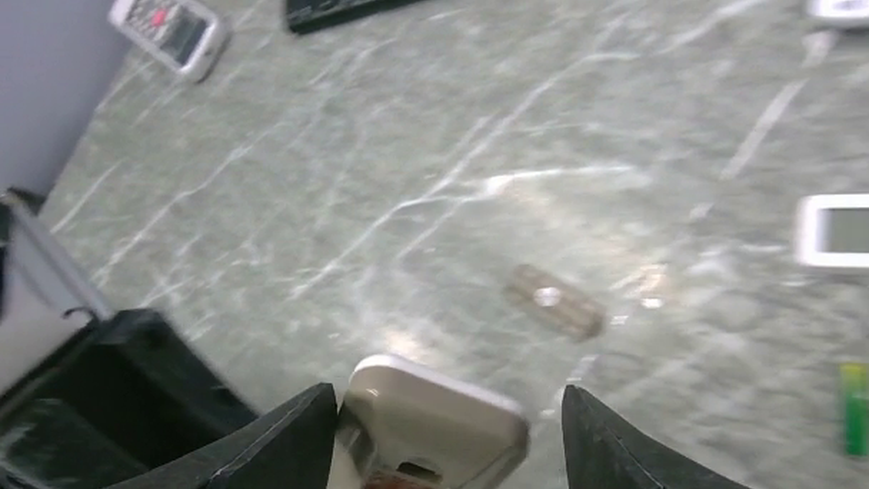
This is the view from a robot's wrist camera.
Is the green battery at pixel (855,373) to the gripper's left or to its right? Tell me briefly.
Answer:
Right!
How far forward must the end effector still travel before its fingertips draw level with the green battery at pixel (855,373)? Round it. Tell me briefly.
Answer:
7 cm or so.
